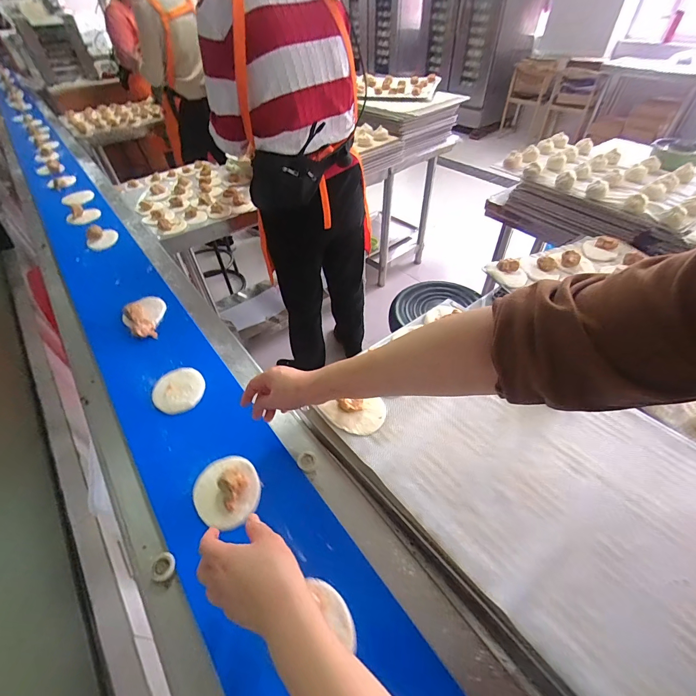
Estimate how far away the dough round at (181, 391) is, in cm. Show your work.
Edge pixels: (151, 390), (205, 390)
Physical size ≈ 9.9 cm
Size in the image = 205 - 151 = 54 px
Focal length ≈ 350 px
Depth = focal length · physical size / size in the image = 350 · 9.9 / 54 = 64.2 cm
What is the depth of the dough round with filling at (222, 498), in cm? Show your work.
Edge pixels: (229, 455), (229, 531)
Physical size ≈ 11.0 cm
Size in the image = 531 - 455 = 76 px
Depth = focal length · physical size / size in the image = 350 · 11.0 / 76 = 50.7 cm
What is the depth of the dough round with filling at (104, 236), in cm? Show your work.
Edge pixels: (86, 238), (118, 238)
Physical size ≈ 9.4 cm
Size in the image = 118 - 86 = 32 px
Depth = focal length · physical size / size in the image = 350 · 9.4 / 32 = 102.8 cm
